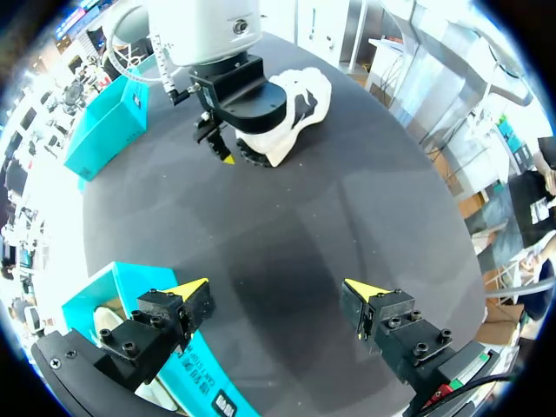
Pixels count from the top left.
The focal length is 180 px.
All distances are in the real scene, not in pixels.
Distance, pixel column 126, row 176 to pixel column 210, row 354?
0.461 m

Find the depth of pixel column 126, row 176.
0.359 m

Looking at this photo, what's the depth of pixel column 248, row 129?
0.179 m

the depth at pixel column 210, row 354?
0.233 m

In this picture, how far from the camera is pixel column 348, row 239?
0.296 m

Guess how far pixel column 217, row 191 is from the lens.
0.331 m

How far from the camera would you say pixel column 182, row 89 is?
0.455 m

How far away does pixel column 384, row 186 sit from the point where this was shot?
0.323 m

